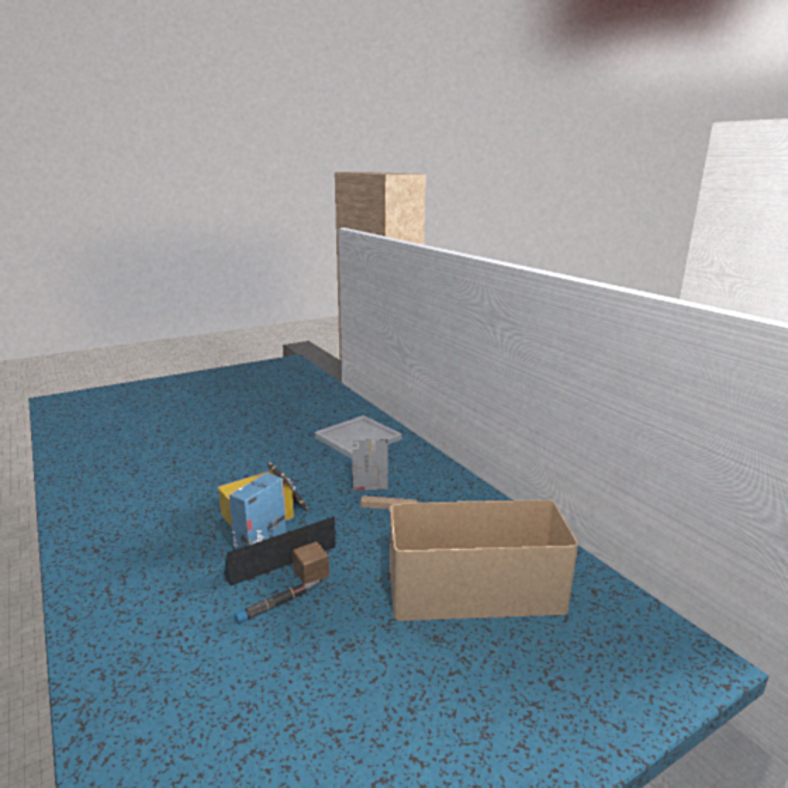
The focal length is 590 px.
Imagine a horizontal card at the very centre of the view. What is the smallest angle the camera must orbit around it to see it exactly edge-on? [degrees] 22
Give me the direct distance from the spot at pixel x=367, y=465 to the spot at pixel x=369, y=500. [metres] 0.06
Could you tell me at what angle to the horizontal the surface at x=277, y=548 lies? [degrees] 90
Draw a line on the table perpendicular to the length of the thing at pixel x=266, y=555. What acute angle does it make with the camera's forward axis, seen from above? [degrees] 33
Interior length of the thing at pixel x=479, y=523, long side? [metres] 0.21
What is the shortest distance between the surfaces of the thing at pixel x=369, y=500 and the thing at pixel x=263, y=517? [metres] 0.13
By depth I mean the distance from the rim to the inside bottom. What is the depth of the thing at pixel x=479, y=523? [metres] 0.10
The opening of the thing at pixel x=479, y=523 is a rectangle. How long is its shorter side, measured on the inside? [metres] 0.10
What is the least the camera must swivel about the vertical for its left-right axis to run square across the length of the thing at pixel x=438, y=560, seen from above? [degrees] 86
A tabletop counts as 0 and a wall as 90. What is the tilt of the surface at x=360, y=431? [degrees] 0
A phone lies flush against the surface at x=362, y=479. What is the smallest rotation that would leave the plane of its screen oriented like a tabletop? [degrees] 90
